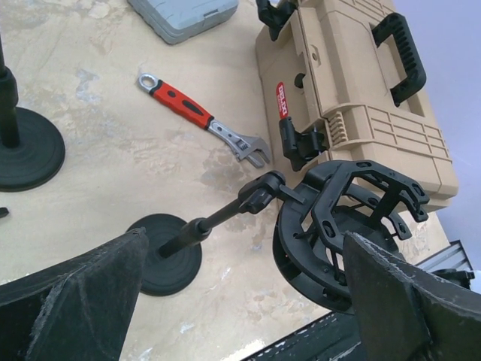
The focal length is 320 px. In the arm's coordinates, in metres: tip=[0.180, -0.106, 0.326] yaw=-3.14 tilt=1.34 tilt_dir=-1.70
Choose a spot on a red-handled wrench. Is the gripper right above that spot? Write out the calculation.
Red-handled wrench: at (245, 144)
Going straight down, the gripper lands at: (126, 304)
Gap right in the image ≈ 0.147 m
Gap up in the image ≈ 0.274 m
Image right, in the arm's axes = (cos(yaw), sin(yaw)) = (cos(-3.14), sin(-3.14)) = (-1.000, -0.002)
Image up, in the arm's axes = (-sin(yaw), cos(yaw)) = (0.002, -1.000)
Move = gap right × image right + gap up × image up = 0.147 × (-1.000, -0.002) + 0.274 × (0.002, -1.000) = (-0.146, -0.274) m
New position = tip + move = (0.180, -0.106) + (-0.146, -0.274) = (0.034, -0.380) m
Distance to move = √((-0.146)² + (-0.274)²) = 0.310 m
Lined up (within 0.02 m)? 0.310 ≥ 0.02, so no
